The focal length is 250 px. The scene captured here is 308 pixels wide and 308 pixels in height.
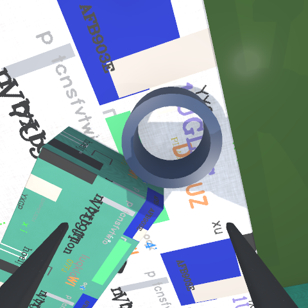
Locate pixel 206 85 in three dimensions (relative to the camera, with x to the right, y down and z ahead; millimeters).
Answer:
(57, -74, 263)

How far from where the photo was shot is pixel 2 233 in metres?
0.354

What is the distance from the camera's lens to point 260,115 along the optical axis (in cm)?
115.3

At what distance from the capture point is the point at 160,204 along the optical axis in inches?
9.84

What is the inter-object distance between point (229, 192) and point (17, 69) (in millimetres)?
284

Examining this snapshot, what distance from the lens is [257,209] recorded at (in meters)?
1.354

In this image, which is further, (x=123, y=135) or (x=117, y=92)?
(x=117, y=92)

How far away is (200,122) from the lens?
10.98 inches

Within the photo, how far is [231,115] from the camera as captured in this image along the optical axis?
115.8 centimetres

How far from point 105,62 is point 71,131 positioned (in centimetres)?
8.5

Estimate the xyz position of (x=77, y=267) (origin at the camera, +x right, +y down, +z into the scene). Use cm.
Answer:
(-8.6, 12.9, 28.1)

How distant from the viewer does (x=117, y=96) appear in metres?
0.272

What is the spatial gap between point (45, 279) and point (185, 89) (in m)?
0.270

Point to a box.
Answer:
(92, 213)

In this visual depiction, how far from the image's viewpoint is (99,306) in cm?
40.6

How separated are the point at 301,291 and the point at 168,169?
1.750m
